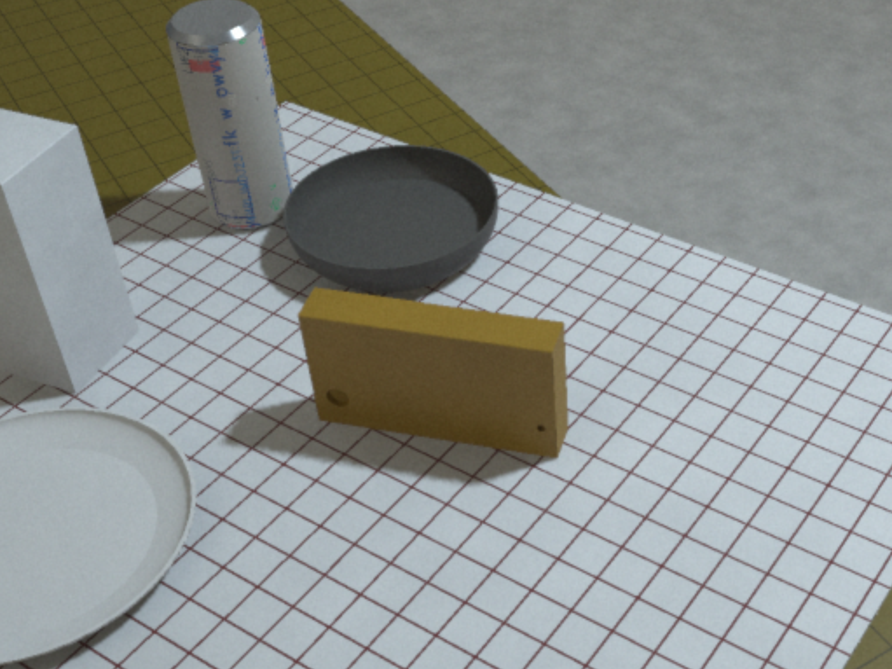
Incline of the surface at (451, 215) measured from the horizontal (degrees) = 0°
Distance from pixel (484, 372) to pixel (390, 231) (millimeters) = 199mm
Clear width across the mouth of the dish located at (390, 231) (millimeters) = 125mm
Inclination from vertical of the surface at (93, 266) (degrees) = 0°
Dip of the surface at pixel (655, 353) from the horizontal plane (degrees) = 0°
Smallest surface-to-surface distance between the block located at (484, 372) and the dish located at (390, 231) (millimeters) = 73mm
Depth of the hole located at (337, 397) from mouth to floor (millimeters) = 4mm
